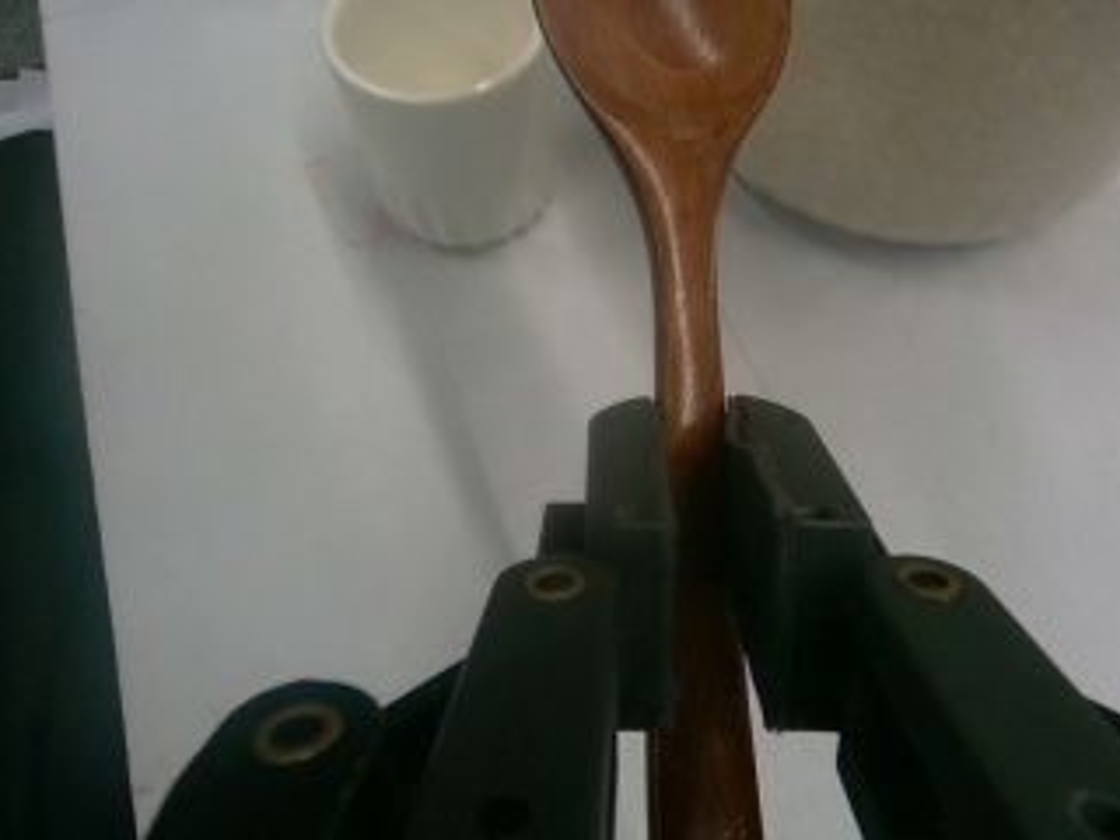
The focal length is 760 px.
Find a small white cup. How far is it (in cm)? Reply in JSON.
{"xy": [442, 68], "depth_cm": 25.3}
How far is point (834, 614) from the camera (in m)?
0.073
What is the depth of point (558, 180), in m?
0.278
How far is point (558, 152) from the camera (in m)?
0.284
